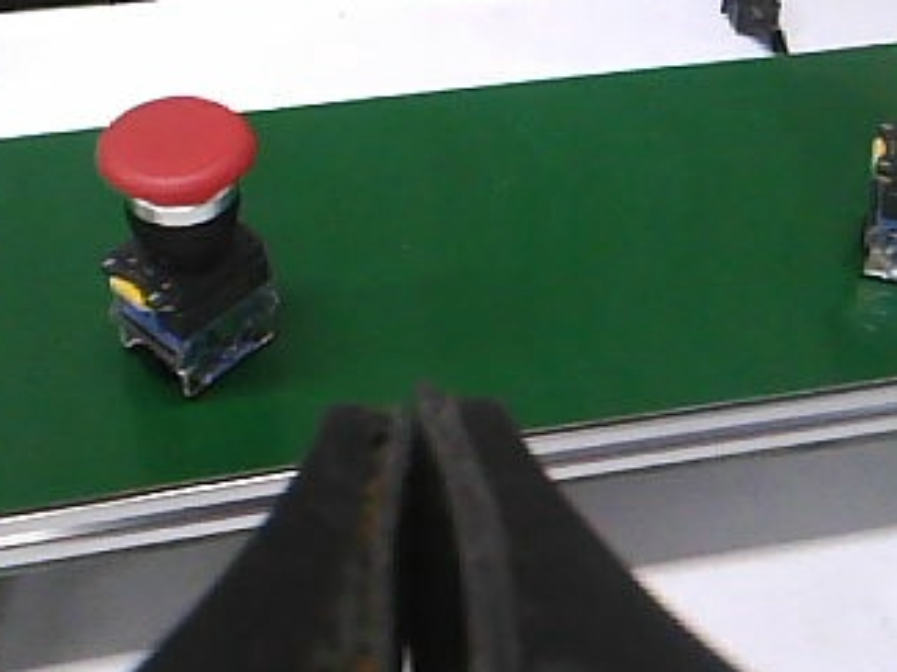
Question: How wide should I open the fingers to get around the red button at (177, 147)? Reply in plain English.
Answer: Approximately 1.5 in.

